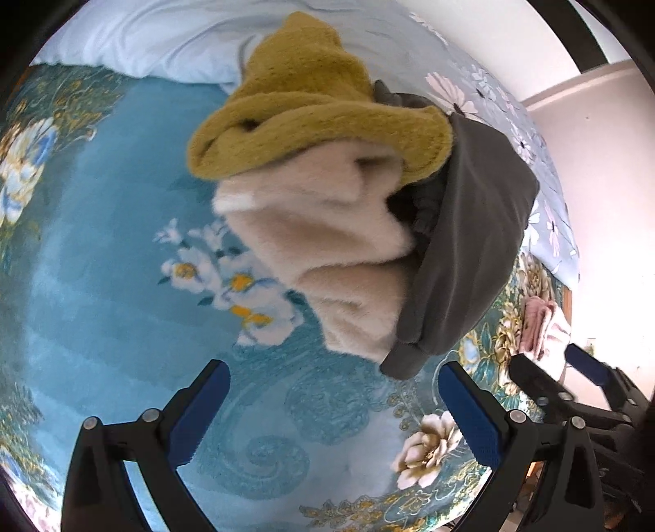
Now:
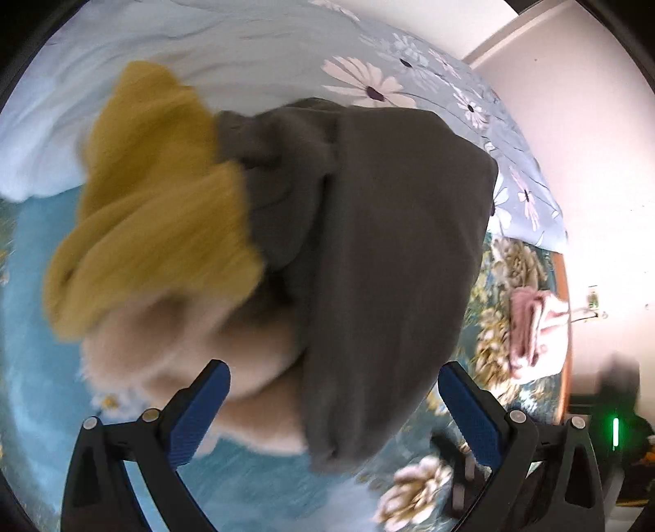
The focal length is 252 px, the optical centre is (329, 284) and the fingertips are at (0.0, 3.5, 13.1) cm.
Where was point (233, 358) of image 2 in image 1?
[384, 222]
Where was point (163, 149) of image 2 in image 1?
[333, 85]
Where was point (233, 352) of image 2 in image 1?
[385, 219]
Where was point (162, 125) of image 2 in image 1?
[333, 67]
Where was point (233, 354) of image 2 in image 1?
[385, 220]
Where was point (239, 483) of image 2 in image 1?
[294, 386]
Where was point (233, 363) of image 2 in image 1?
[380, 228]
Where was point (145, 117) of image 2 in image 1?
[324, 55]
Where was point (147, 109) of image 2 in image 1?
[325, 50]
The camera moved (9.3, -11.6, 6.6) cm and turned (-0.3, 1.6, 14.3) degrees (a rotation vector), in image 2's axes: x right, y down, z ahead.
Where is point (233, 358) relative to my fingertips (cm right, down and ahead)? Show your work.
Match in image 1: (384, 222)
Lens distortion: small
Corrected for the turn = (384, 222) rotated by (0.3, -1.6, -14.3) degrees = (360, 210)
Parallax in y = 210 − 358 = -148 px
Pixels from centre = 210 − 284 = -74 px
Depth = (focal length × move down − pixels from centre × move ahead) / parallax = (252 × (-11.6) − (-74) × 6.6) / (-148) = (-2923.2 − (-488.4)) / (-148) = -2434.8 / (-148) = 16.5 cm
Right of the camera ≈ -6.8 cm
Down from the camera ≈ 5.2 cm
From the fingertips = (right, down, depth) − fingertips = (-6.8, 5.2, 16.5) − (0.0, 3.5, 13.1) = (-6.8, 1.7, 3.4) cm
Would closing now pinch that exact spot? no
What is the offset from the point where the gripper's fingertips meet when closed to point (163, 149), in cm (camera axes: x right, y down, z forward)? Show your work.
Match in image 1: (333, 85)
Lens distortion: too large to triangulate
Depth ≈ 15.8 cm
Right of the camera ≈ -14.2 cm
Down from the camera ≈ -11.5 cm
From the fingertips = (right, down, depth) − fingertips = (-14.2, -11.5, 15.8) − (0.0, 3.5, 13.1) = (-14.2, -15.0, 2.7) cm
Would closing now pinch that exact spot? no
